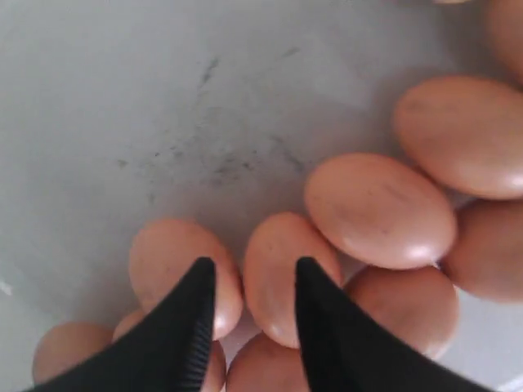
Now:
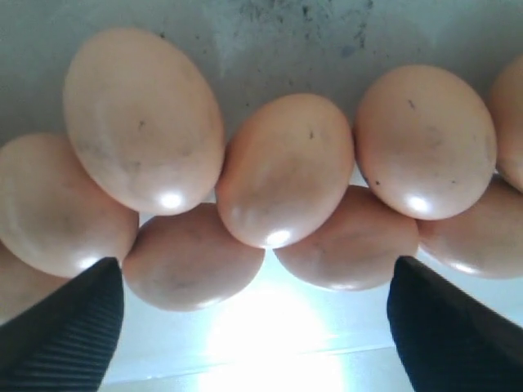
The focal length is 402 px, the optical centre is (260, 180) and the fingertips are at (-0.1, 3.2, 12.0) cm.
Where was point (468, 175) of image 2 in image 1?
[396, 222]
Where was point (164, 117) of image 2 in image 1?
[178, 262]
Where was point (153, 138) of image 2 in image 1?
[174, 276]
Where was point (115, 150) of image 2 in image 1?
[159, 292]
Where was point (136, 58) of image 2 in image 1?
[158, 236]
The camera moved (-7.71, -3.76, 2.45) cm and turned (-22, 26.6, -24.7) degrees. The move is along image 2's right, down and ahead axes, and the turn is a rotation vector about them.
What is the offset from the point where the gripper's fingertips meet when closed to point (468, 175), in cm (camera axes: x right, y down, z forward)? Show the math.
In image 1: (396, 222)
Lens distortion: small
Without the rotation = (396, 222) rotated by (22, -26.6, 24.7) degrees = (213, 80)
Parallax in x = 213 − 468 = -255 px
Pixels from centre = 213 − 260 = -47 px
Depth = (focal length × move right − pixels from centre × move ahead) ÷ parallax = (402 × (-7.71) − (-47) × 2.45) ÷ (-255) = (-3099.42 − (-115.15)) ÷ (-255) = -2984.27 ÷ (-255) = 11.7 cm
Right of the camera = (x − centre x) × depth ÷ focal length = (468 − 260) × 11.7 ÷ 402 = 6.1 cm
Down from the camera = (y − centre y) × depth ÷ focal length = (175 − 180) × 11.7 ÷ 402 = -0.1 cm
Offset = (right, down, depth) − fingertips = (6.1, -0.1, 11.7) − (-0.1, 3.2, 12.0) = (6.2, -3.3, -0.3) cm
Between the fingers? no
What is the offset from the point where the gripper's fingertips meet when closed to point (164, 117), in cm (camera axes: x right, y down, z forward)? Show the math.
In image 1: (178, 262)
Lens distortion: small
Without the rotation = (178, 262) rotated by (22, -26.6, 24.7) degrees = (-54, 6)
Parallax in x = -54 − 164 = -218 px
Pixels from centre = -54 − 260 = -314 px
Depth = (focal length × move right − pixels from centre × move ahead) ÷ parallax = (402 × (-7.71) − (-314) × 2.45) ÷ (-218) = (-3099.42 − (-769.3)) ÷ (-218) = -2330.12 ÷ (-218) = 10.7 cm
Right of the camera = (x − centre x) × depth ÷ focal length = (164 − 260) × 10.7 ÷ 402 = -2.6 cm
Down from the camera = (y − centre y) × depth ÷ focal length = (117 − 180) × 10.7 ÷ 402 = -1.7 cm
Offset = (right, down, depth) − fingertips = (-2.6, -1.7, 10.7) − (-0.1, 3.2, 12.0) = (-2.5, -4.9, -1.3) cm
Between the fingers? no
